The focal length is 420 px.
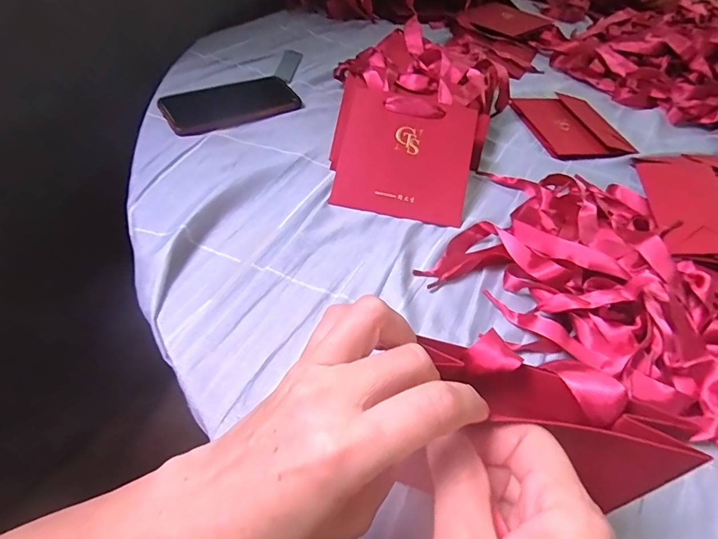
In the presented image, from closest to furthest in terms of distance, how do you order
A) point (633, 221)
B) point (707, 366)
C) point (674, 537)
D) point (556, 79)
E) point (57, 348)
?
point (674, 537), point (707, 366), point (633, 221), point (57, 348), point (556, 79)

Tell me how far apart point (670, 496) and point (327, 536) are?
275 millimetres

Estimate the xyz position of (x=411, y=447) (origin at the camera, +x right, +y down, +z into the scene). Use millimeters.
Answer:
(17, 59, 140)

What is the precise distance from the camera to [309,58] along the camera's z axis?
634 mm

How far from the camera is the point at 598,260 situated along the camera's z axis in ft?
1.22

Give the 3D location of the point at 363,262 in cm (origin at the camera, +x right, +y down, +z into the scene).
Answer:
(0.4, -0.7, 39.6)

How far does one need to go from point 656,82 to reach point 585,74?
10.6cm

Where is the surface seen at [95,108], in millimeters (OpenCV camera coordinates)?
(-314, -191, 499)

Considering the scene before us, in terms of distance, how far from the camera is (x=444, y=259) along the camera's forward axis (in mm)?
404

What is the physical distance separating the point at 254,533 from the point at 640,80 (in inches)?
32.51

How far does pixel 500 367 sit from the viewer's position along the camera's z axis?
7.11 inches

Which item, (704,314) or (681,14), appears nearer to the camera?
(704,314)

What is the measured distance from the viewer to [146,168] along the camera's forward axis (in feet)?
1.47

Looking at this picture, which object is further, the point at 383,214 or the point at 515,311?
the point at 383,214

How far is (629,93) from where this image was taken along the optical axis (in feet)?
2.17

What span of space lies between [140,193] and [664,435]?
45.4cm

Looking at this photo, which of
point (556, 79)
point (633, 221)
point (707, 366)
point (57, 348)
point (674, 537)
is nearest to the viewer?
point (674, 537)

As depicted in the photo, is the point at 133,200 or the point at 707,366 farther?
the point at 133,200

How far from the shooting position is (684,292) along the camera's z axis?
0.35 metres

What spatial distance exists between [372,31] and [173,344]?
0.64m

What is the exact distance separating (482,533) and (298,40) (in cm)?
71.9

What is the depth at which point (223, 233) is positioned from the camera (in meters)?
0.40

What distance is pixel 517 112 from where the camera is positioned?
1.970ft
